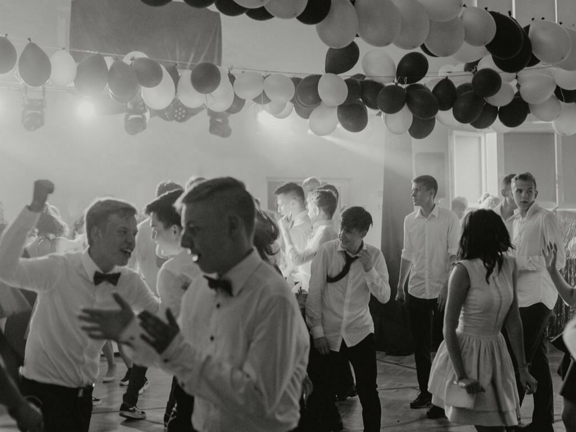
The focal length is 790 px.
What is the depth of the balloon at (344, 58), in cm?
645.3
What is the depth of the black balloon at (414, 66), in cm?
676.6
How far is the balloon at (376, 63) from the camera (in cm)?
693.8
